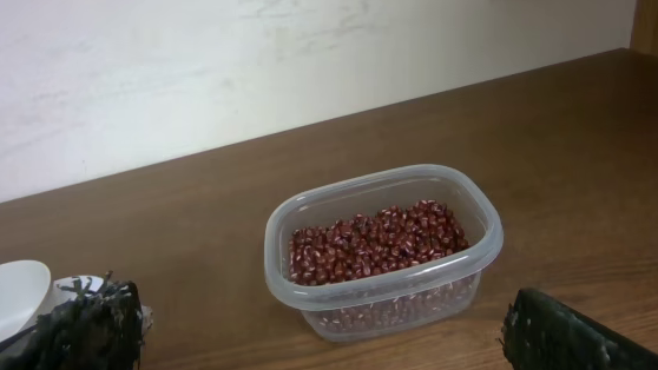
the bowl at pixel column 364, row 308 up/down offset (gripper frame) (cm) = down: 11.6
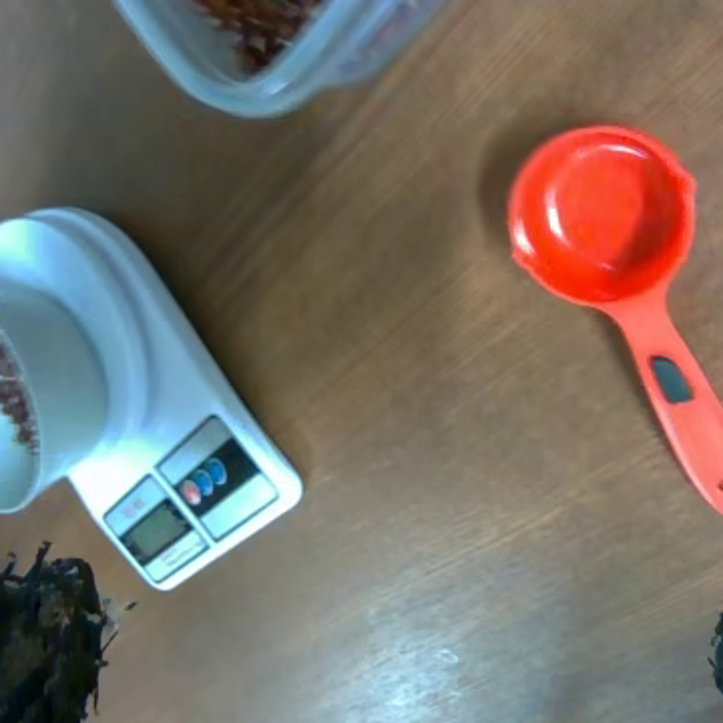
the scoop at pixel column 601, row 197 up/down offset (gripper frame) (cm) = up: 2.7
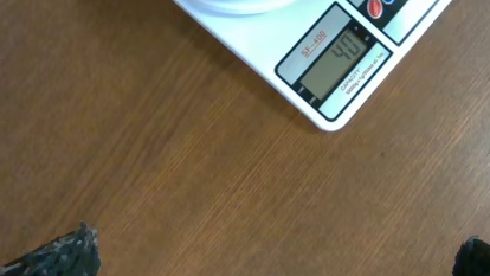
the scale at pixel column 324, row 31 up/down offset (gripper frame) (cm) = up: 1.0
